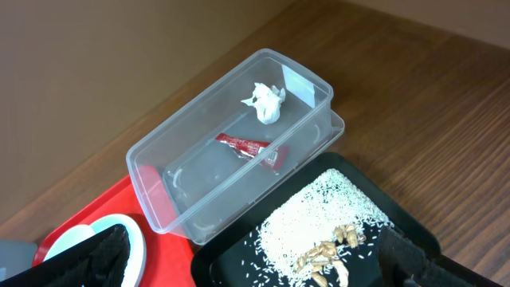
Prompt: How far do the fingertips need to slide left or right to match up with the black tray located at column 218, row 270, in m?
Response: 0.051 m left.

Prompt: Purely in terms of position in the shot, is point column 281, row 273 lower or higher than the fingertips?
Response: Lower.

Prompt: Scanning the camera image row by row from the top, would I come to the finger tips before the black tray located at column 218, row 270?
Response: Yes.

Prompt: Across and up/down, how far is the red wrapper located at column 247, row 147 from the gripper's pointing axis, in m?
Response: 0.011 m left, 0.126 m down.

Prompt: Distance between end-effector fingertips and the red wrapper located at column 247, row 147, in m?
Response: 0.363 m.

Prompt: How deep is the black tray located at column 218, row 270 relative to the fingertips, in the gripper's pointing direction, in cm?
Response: 19.5 cm.

